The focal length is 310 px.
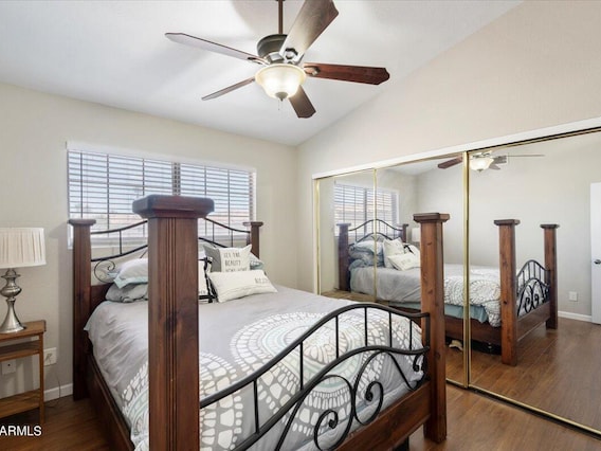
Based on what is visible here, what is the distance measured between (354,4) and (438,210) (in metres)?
1.71

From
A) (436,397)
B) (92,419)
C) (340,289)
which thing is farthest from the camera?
(340,289)

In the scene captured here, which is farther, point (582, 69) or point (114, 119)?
point (114, 119)

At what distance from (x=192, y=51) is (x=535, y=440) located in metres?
3.37

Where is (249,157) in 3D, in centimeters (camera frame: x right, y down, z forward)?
(-60, -80, 367)

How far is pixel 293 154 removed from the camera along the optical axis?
4.12 meters

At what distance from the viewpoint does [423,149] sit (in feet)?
9.17

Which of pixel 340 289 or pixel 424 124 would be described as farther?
pixel 340 289

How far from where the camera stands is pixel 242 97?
114 inches

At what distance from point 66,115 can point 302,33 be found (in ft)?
7.05

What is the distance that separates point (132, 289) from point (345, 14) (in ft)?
8.08

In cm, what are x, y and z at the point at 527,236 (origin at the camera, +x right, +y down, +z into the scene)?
(172, 8, 235)

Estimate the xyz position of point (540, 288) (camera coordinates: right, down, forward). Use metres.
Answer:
(1.86, 0.49, 2.41)

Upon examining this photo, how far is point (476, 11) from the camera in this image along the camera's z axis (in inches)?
87.4

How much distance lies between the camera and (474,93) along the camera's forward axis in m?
2.46

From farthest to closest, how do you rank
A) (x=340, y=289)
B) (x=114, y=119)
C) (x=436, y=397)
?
(x=340, y=289)
(x=114, y=119)
(x=436, y=397)

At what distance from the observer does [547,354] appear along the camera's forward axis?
233 cm

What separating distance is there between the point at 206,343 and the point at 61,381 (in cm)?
189

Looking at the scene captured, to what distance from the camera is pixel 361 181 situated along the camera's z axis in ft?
11.0

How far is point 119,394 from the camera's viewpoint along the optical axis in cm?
149

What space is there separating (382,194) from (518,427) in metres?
2.08

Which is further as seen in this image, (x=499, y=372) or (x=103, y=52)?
(x=499, y=372)

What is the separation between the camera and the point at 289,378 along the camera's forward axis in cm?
126
